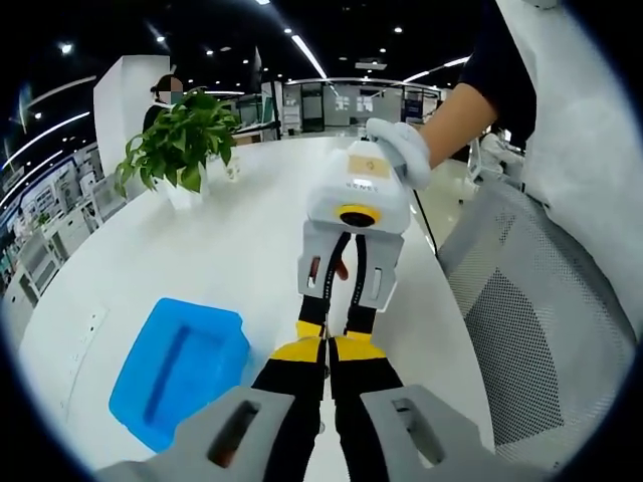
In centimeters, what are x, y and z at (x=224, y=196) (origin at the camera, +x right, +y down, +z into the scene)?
(-30.7, -13.7, 58.2)

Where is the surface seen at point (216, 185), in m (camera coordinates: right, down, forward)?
(-0.398, -0.205, 0.683)

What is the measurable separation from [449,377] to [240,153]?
4.813 feet

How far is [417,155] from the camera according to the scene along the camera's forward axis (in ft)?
0.390

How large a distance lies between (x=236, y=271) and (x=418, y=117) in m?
6.369

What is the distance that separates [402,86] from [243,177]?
238.95 inches

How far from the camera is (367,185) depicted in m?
0.115

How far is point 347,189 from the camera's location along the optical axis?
11.7 cm

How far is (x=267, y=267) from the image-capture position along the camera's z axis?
0.319m

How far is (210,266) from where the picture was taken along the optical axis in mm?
321

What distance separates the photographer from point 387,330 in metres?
0.220

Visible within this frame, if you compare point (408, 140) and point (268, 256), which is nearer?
point (408, 140)

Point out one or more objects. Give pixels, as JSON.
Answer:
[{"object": "dark sleeve", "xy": [496, 61]}, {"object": "pale garment", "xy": [587, 140]}]

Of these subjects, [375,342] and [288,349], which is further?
[375,342]

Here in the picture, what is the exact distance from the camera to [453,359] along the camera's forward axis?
0.176 meters

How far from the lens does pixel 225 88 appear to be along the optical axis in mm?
3934

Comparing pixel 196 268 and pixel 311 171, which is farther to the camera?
pixel 311 171

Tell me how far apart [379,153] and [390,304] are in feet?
0.635
